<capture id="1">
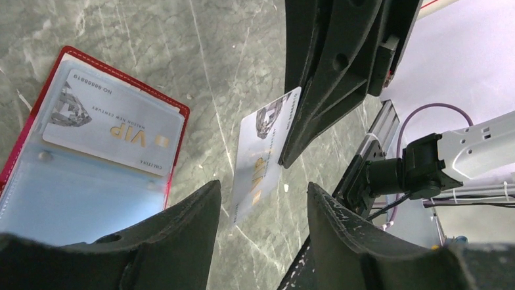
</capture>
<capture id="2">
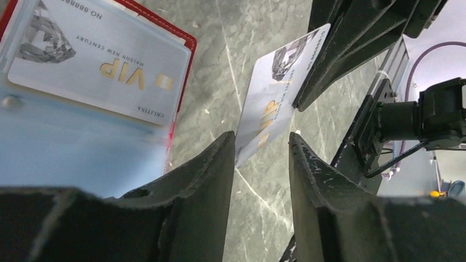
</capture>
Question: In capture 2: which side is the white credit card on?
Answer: left

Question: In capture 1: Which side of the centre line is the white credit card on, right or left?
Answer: left

